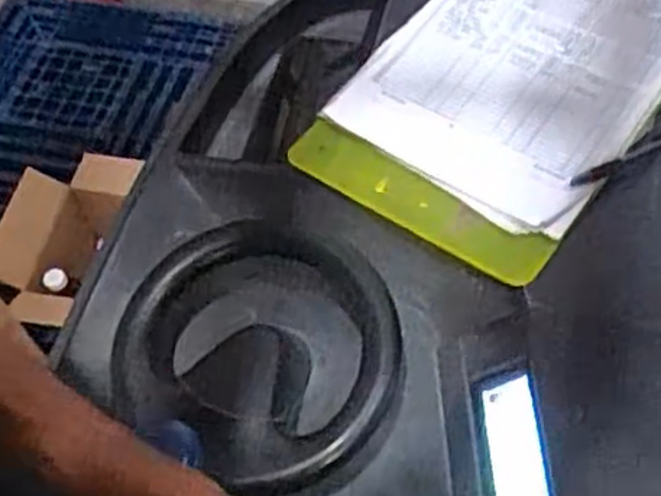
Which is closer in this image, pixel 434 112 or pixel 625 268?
pixel 625 268

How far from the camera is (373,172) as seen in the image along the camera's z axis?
688 millimetres

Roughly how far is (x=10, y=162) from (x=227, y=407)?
2074 millimetres

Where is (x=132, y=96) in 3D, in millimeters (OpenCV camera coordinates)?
(-601, -463, 2735)

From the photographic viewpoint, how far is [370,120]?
716mm

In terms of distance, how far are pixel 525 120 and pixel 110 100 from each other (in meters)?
2.23

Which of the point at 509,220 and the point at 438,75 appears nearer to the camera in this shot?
the point at 509,220

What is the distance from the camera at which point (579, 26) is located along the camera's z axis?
0.74 meters

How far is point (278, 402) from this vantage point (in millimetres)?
601

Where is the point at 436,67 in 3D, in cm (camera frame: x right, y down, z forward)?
(9.2, -15.5, 74.3)

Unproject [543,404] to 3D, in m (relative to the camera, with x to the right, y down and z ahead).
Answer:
(0.145, 0.106, 0.569)

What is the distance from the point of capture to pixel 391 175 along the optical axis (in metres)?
0.69

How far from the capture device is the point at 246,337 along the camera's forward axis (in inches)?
24.42

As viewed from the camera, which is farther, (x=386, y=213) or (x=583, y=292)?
(x=386, y=213)

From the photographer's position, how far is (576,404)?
559 millimetres

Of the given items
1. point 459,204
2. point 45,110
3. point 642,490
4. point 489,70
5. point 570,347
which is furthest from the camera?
point 45,110

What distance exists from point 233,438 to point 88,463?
0.599 ft

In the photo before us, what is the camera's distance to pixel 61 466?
0.41 metres

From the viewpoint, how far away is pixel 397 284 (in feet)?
2.19

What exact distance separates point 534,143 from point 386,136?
0.391 feet

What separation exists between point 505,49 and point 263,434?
1.281ft

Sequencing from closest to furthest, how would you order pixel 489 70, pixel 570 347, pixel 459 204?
pixel 570 347
pixel 459 204
pixel 489 70
